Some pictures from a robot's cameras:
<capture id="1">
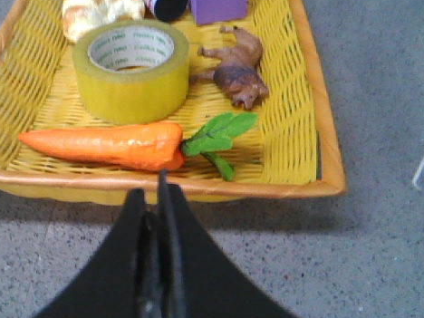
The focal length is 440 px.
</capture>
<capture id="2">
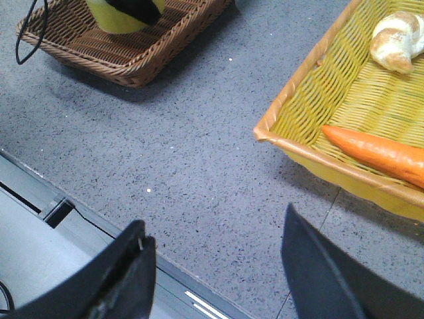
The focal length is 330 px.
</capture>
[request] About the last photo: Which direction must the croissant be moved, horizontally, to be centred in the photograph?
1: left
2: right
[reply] 1
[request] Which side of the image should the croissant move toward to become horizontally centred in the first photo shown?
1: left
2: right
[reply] 2
